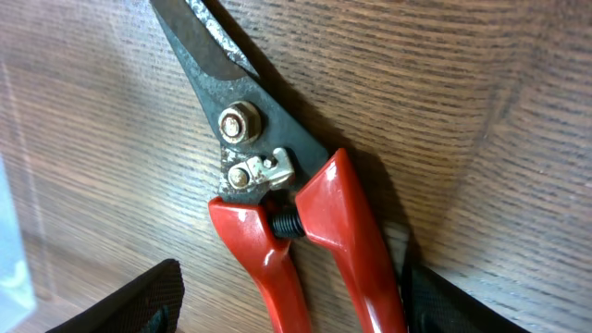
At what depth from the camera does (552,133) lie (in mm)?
72

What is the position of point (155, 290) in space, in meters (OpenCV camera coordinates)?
(-0.035, 0.032, 0.077)

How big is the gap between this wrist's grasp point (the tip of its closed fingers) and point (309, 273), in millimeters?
17

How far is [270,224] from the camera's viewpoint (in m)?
0.092

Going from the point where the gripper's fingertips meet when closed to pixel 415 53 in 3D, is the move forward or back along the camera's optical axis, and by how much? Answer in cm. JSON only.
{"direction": "back", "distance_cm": 1.9}

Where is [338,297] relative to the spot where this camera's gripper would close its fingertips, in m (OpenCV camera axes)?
(0.017, 0.013, 0.015)

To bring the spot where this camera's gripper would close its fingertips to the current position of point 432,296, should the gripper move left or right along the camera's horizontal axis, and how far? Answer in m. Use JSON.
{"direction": "right", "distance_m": 0.035}

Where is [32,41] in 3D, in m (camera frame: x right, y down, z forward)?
(-0.103, -0.049, 0.117)

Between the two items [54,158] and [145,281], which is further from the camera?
[54,158]

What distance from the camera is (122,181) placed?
4.98 inches

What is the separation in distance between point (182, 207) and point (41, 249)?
112 millimetres

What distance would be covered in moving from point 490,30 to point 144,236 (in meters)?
0.144

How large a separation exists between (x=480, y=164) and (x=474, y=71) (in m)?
0.024

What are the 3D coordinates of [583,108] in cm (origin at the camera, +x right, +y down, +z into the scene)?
(6.7, -1.3, 6.9)

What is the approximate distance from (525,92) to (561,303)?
6.2 cm

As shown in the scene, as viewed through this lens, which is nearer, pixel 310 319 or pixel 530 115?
pixel 530 115

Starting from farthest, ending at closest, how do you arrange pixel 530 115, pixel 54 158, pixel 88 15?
pixel 54 158, pixel 88 15, pixel 530 115

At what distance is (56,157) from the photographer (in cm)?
13.6

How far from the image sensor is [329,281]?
0.109 meters

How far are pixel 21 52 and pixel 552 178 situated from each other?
0.621 ft

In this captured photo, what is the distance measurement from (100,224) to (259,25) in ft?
0.395

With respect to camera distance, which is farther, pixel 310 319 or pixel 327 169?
pixel 310 319

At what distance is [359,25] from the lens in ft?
0.257

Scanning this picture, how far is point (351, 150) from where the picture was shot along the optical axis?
9.0 centimetres

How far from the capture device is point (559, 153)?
0.241 ft

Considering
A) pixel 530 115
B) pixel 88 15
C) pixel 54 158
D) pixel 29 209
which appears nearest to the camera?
pixel 530 115

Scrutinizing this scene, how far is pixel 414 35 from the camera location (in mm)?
75
